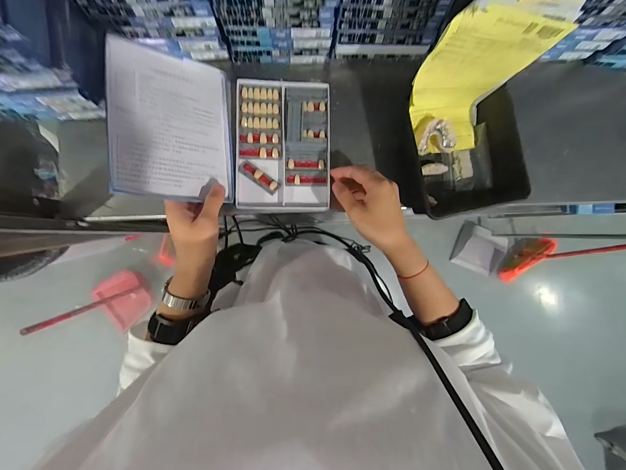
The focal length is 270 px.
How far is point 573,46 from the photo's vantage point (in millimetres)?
420

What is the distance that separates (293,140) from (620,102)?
21.89 inches

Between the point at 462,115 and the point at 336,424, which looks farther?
the point at 462,115

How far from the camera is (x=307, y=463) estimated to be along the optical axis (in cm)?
16.0

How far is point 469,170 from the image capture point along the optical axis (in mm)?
425

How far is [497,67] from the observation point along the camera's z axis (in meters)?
0.34

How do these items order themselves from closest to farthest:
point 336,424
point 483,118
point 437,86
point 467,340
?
point 336,424 → point 467,340 → point 437,86 → point 483,118

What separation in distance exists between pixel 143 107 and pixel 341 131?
268mm

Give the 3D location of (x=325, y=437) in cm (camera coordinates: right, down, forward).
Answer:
(0.8, 12.7, 17.1)

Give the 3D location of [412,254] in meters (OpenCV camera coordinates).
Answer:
(0.121, 0.024, 0.332)

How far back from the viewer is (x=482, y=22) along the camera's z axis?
0.28 m

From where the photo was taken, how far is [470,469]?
0.17 metres

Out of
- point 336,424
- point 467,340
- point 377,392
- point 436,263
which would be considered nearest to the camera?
point 336,424

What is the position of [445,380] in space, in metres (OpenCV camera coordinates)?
(0.101, 0.111, 0.207)

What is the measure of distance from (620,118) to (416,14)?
1.343 feet

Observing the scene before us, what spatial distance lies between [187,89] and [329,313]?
13.75 inches

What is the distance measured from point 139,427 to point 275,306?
12.6cm

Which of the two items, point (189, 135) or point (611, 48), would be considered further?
point (611, 48)

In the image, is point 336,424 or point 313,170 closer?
point 336,424

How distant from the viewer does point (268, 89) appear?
40.2 centimetres

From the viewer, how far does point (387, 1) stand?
1.061ft

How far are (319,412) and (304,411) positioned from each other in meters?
0.01

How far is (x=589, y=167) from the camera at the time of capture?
0.45 metres
